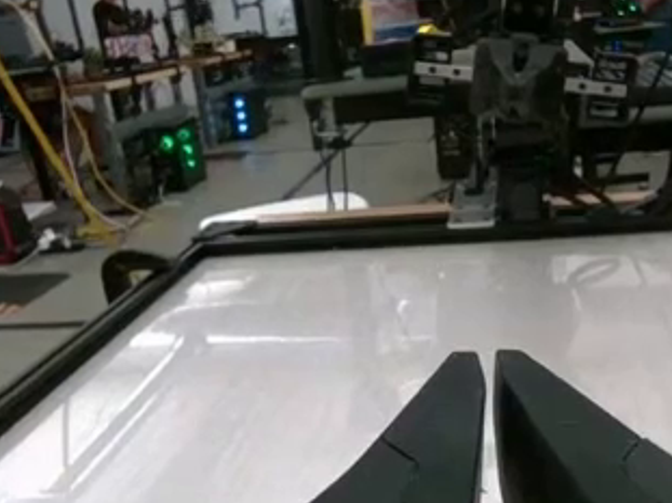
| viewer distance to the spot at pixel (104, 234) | 418.1 centimetres |
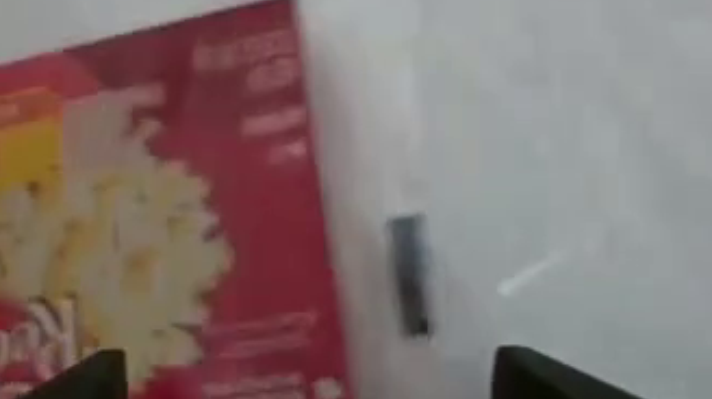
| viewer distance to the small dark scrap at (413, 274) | 13.2 centimetres |
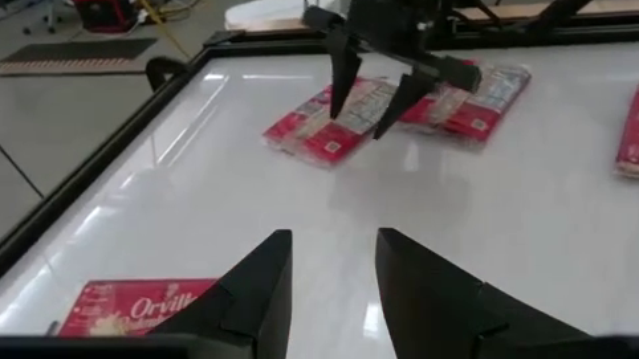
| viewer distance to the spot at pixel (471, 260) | 33.8 centimetres |
